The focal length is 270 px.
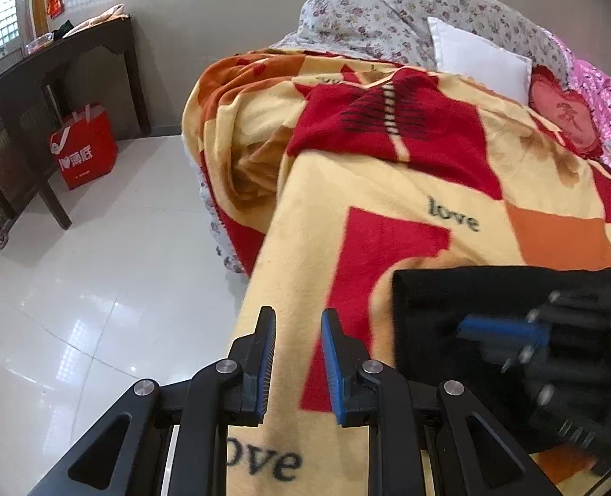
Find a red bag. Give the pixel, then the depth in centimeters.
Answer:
(85, 145), 92.4 centimeters

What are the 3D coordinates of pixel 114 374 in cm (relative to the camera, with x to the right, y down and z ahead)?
(-52.4, 34.9, 54.6)

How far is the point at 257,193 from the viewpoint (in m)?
0.41

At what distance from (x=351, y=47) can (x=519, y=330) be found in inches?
35.58

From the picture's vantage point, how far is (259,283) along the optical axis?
174mm

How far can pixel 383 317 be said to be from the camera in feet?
0.53

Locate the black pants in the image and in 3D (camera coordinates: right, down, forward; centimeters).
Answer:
(454, 311), at (9.2, 3.9, 14.5)

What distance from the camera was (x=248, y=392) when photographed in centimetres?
7.0

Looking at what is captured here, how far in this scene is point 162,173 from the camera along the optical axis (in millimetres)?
1080

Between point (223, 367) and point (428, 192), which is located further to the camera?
point (428, 192)

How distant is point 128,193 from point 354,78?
3.487 ft

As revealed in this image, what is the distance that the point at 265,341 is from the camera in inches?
3.60

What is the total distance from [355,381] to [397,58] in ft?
2.94

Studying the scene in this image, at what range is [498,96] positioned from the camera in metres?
0.36

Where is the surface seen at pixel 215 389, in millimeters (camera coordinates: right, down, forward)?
(-25, 40, 65)

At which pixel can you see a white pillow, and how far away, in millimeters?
[475, 58], 541 millimeters

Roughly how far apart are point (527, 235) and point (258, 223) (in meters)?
0.39

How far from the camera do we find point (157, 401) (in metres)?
0.06

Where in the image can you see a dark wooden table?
[58, 67]

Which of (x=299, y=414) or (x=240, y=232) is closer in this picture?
(x=299, y=414)

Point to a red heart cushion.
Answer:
[564,115]

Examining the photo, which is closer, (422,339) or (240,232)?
(422,339)
